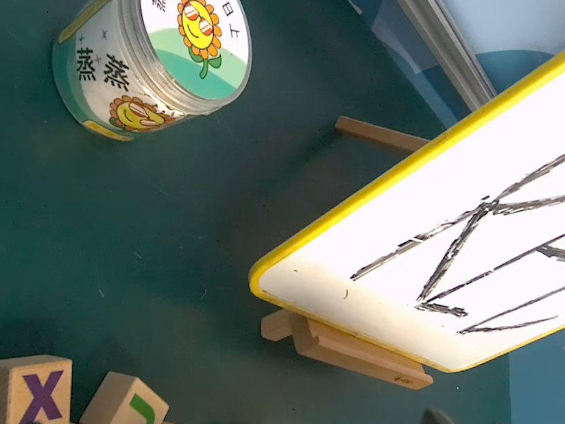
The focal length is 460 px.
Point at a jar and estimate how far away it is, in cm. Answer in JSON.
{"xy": [151, 44], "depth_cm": 21.3}
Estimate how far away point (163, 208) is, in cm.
30.9
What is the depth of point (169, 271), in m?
0.305
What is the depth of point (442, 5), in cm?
53.3
